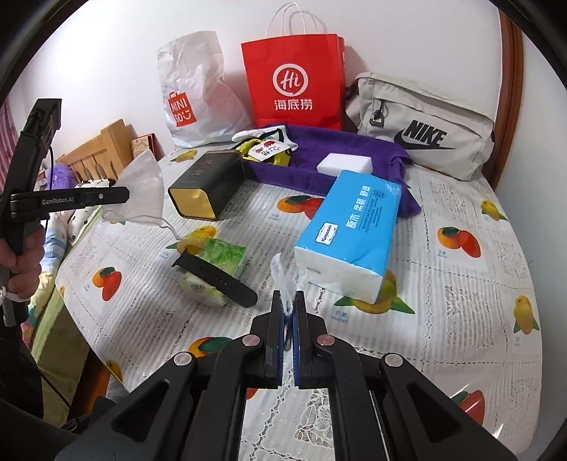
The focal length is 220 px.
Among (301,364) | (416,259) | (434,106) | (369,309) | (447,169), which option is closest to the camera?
(301,364)

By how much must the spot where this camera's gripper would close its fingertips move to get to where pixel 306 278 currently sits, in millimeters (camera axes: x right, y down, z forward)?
(19, 3, 104)

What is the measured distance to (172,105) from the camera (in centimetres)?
43.9

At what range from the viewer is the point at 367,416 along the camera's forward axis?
1.64 inches

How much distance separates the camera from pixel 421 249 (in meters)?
0.253

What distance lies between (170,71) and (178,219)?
395 millimetres

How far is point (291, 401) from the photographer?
0.153 metres

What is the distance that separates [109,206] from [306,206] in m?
0.274

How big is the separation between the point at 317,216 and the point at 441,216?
0.228 meters

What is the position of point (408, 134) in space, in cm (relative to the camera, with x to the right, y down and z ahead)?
(25.1, -22.2, 36.6)

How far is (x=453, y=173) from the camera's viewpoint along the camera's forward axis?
369 mm

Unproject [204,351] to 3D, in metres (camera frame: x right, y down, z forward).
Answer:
(-0.084, 0.111, 0.189)

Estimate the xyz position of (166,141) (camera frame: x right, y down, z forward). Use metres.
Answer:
(-0.522, -0.428, 0.764)

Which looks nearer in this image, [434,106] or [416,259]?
[416,259]

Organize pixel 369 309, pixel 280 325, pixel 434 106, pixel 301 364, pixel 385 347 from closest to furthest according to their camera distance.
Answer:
pixel 301 364 → pixel 280 325 → pixel 385 347 → pixel 369 309 → pixel 434 106

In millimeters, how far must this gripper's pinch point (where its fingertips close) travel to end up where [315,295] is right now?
102

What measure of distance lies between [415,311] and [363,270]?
8.8 centimetres

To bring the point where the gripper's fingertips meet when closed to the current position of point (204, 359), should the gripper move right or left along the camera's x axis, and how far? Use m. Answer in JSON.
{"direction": "left", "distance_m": 0.033}

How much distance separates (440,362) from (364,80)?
0.517 meters

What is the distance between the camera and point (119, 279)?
0.842 feet

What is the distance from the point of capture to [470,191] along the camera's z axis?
33.9 centimetres

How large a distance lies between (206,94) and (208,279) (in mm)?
449

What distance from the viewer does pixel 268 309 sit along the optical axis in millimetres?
219

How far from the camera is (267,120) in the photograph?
20.12 inches

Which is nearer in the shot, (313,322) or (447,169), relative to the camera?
(313,322)

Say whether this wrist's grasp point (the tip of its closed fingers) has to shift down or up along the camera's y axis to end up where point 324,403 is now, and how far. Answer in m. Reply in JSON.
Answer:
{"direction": "down", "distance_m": 0.104}

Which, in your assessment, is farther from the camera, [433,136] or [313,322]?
[433,136]
